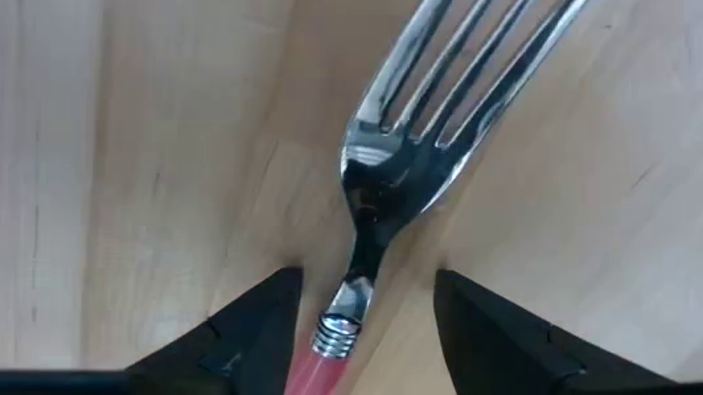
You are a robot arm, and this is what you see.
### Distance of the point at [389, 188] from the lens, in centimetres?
8.9 centimetres

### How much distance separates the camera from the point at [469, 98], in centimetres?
8.2 centimetres

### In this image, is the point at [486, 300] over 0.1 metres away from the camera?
no

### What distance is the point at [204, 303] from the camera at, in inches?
3.8 inches

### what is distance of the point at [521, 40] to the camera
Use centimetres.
7.8 centimetres

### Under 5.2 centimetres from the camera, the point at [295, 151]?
no

